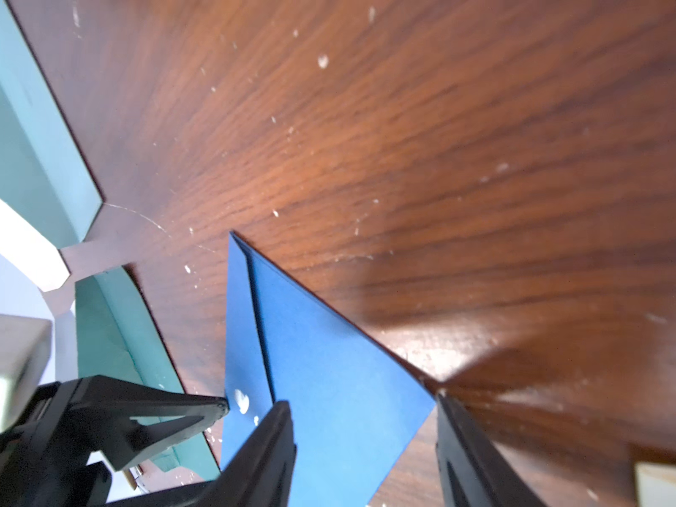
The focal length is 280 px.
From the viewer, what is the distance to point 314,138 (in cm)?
9.8

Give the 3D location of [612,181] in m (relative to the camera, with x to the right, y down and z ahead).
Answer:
(0.059, -0.014, 0.059)

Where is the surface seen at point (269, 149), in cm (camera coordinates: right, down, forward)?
(-2.6, -3.7, 11.1)

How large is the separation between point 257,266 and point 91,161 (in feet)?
0.61

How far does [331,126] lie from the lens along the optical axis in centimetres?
9.3

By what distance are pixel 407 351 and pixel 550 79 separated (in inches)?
3.16

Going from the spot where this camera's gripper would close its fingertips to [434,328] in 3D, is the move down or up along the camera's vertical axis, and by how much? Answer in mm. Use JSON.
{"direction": "up", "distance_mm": 28}

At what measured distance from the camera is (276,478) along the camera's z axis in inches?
3.28

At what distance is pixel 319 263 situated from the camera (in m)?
0.11

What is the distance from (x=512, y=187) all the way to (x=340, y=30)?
0.07 metres

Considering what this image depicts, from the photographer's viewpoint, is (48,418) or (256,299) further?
(48,418)

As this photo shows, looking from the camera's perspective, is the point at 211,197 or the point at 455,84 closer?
the point at 455,84

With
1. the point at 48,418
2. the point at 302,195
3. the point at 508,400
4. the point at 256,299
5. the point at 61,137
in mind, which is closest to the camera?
the point at 508,400

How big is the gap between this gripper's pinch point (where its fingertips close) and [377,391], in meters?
0.02

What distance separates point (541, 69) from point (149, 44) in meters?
0.17

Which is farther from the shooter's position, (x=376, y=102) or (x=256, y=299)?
(x=256, y=299)

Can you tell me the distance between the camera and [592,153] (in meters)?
0.06

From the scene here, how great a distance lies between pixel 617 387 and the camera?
66 millimetres

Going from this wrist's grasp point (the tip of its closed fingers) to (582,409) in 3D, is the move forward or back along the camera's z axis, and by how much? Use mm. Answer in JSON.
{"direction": "back", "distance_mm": 24}

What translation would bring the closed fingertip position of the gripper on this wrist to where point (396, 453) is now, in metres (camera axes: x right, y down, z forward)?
(0.019, 0.024, 0.017)

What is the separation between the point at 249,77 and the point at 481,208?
0.09 metres

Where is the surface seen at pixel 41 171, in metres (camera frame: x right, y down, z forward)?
(-0.287, -0.074, 0.286)

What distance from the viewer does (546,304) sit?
71 millimetres

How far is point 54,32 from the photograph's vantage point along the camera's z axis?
0.659 feet

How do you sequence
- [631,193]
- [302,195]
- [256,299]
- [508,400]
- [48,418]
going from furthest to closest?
[48,418]
[256,299]
[302,195]
[508,400]
[631,193]

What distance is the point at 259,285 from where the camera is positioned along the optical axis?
137mm

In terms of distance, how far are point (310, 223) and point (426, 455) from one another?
3.64 inches
